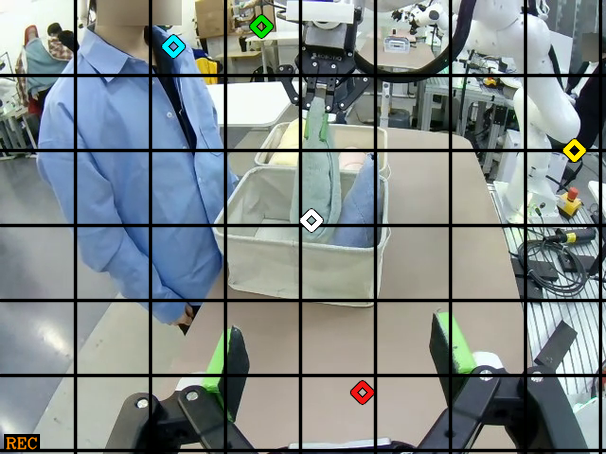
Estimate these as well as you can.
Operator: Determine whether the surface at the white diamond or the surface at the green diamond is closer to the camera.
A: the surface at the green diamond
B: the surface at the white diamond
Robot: B
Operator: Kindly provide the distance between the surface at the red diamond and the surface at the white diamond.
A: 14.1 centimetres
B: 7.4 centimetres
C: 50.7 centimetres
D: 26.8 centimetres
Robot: D
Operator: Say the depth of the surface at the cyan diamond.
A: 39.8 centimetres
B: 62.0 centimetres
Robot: B
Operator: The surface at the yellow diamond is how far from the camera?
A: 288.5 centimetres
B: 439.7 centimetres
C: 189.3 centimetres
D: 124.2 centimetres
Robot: C
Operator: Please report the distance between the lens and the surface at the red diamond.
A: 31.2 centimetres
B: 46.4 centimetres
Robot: B
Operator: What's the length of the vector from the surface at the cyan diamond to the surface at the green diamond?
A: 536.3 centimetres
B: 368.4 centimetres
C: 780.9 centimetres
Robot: B
